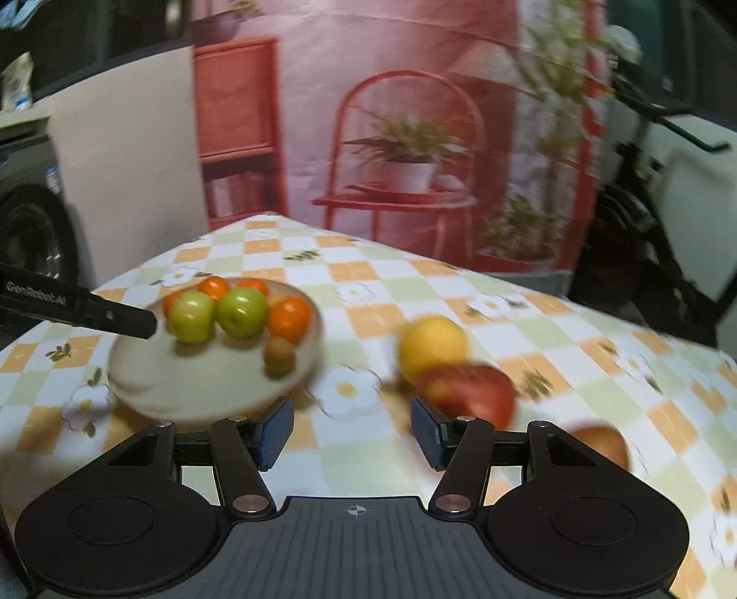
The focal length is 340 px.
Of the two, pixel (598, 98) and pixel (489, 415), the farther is pixel (598, 98).
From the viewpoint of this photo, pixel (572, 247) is 104 cm away.
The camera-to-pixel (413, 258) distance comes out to 47 cm.
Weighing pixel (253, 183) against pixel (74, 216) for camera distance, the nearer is pixel (253, 183).
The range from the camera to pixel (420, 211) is 90 cm.
